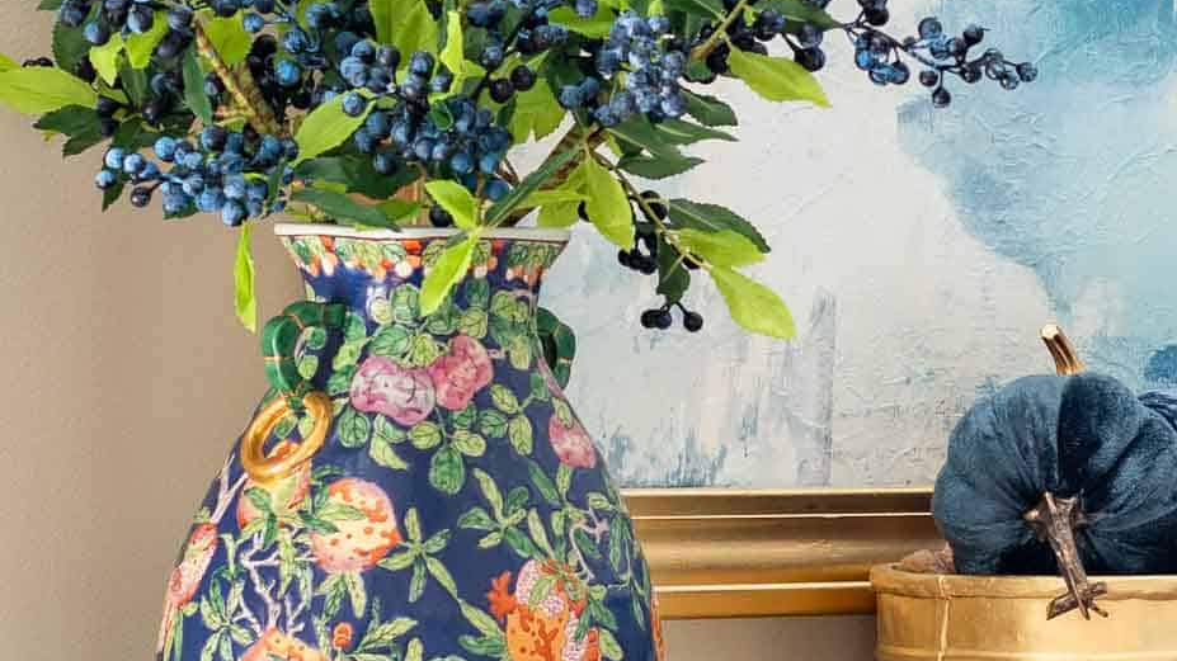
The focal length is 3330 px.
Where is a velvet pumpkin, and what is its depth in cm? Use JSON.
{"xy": [1064, 482], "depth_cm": 155.8}
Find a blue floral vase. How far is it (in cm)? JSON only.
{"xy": [412, 636], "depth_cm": 137.4}
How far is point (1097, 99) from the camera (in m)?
1.753
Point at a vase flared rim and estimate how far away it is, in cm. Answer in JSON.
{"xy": [415, 234], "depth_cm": 141.9}
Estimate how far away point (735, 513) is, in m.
1.646
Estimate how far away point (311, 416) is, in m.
1.414
